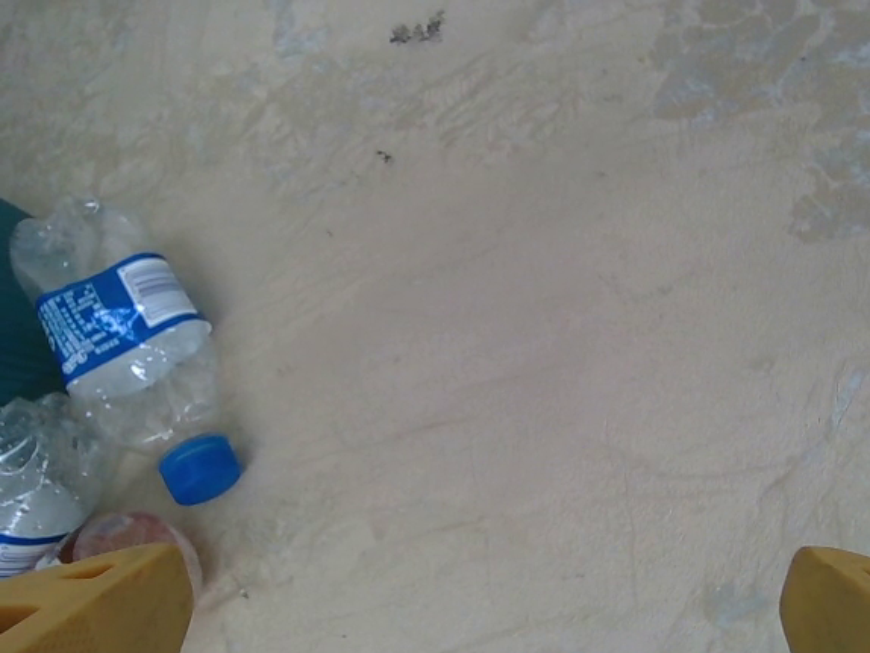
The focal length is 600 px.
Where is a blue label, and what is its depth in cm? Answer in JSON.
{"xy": [96, 318], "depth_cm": 26.7}
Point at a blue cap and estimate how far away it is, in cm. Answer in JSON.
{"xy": [200, 468], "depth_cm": 25.7}
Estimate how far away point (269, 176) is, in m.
0.32
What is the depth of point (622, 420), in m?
0.25
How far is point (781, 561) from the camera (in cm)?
22.3
